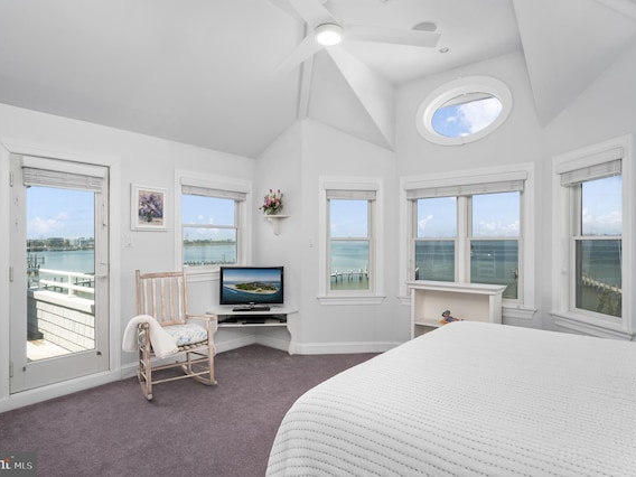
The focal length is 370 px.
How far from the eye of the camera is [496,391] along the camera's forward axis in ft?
4.22

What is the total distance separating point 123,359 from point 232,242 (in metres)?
1.78

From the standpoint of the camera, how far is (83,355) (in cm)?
326

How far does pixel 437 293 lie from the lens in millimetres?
4055

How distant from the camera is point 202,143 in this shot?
13.5 ft

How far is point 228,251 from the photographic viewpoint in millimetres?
4617

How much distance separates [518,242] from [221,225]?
3298 mm

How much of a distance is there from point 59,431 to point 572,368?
303 centimetres

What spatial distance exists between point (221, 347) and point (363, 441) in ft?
11.4

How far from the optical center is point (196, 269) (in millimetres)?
4199

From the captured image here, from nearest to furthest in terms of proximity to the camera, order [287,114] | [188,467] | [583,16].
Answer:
[188,467], [583,16], [287,114]

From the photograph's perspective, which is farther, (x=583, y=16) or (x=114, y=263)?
(x=114, y=263)

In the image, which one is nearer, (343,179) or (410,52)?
(410,52)

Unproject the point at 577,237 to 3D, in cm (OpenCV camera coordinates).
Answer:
(222, -1, 316)

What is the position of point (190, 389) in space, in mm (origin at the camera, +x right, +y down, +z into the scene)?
(-1101, 1304, 3189)

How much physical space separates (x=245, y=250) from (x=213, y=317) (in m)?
1.34

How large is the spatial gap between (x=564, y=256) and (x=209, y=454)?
3.23 m

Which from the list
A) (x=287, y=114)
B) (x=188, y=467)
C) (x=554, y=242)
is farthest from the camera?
(x=287, y=114)

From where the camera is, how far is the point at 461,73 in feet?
12.6

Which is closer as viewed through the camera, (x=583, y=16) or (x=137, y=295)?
(x=583, y=16)

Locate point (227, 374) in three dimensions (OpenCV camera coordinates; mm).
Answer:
(-865, 1305, 3533)

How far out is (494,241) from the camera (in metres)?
3.81

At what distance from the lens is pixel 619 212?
2.82 metres
